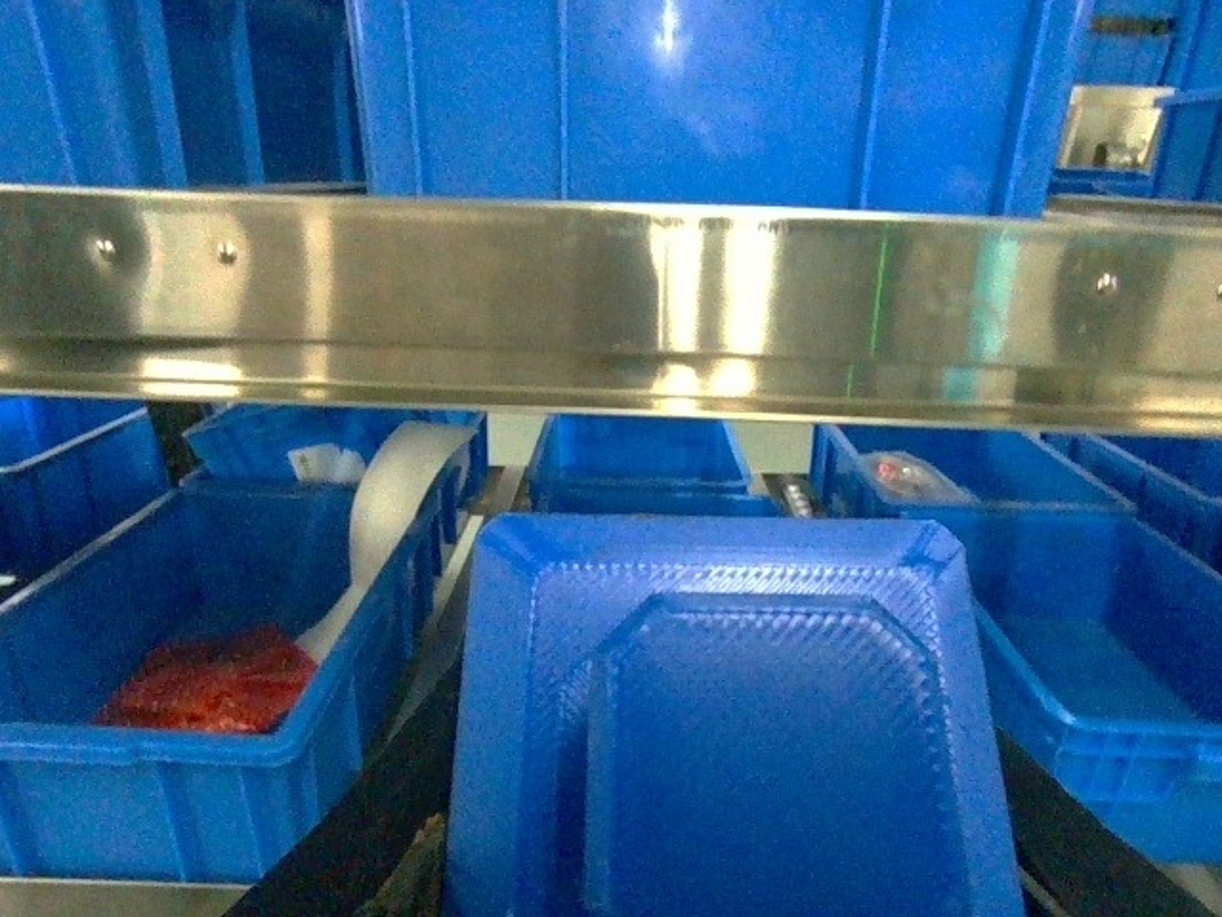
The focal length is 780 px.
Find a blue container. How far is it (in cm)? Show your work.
Position in the image: (718, 717)
Edge pixels: (461, 716), (988, 716)
Size in pixels = 988 - 461 = 527 px
Actual size ≈ 4.4 cm
Depth = focal length * actual size / size in pixels = 780 * 4.4 / 527 = 6.5 cm
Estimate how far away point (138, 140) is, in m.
0.373
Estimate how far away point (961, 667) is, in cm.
6.5
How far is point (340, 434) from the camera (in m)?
1.039
